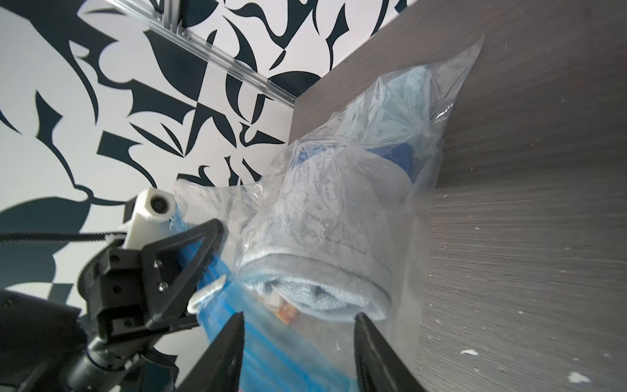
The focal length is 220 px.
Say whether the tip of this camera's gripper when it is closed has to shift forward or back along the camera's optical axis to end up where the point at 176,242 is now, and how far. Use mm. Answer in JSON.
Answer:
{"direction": "forward", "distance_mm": 96}

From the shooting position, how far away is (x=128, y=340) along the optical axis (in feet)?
0.531

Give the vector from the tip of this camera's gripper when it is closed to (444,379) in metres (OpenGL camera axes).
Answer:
(0.161, -0.145, -0.159)

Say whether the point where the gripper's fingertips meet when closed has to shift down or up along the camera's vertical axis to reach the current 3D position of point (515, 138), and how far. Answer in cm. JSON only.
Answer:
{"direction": "up", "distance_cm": 11.5}

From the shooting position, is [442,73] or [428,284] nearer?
[428,284]

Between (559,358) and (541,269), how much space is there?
7.0 centimetres

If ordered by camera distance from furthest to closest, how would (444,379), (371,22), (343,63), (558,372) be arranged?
(343,63) > (371,22) > (444,379) > (558,372)

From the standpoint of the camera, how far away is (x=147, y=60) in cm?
57.7

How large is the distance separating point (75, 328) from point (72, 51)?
24.03 inches

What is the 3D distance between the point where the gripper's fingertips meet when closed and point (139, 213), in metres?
0.219

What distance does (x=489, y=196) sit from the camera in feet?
0.844

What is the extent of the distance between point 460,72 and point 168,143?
0.656 metres

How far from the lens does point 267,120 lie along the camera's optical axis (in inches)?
30.19

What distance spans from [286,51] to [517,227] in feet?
2.114

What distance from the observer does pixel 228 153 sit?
68.7 centimetres

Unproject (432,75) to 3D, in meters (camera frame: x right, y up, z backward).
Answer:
(0.208, 0.181, -0.348)

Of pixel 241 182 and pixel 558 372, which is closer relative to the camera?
pixel 558 372

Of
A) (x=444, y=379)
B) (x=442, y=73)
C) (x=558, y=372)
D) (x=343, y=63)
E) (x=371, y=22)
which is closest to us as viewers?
(x=558, y=372)

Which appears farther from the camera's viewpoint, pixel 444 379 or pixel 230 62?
pixel 230 62

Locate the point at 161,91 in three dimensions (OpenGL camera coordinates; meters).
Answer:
(-0.378, 0.269, -0.592)

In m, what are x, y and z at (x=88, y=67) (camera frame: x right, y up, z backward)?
(-0.498, 0.285, -0.512)

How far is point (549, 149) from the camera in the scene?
0.737 feet

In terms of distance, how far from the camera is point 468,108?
29.8 cm

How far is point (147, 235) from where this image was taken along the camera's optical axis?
0.225 m

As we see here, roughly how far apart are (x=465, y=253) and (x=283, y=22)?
0.606 m

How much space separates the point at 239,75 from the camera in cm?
71.2

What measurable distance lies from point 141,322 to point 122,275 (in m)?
0.038
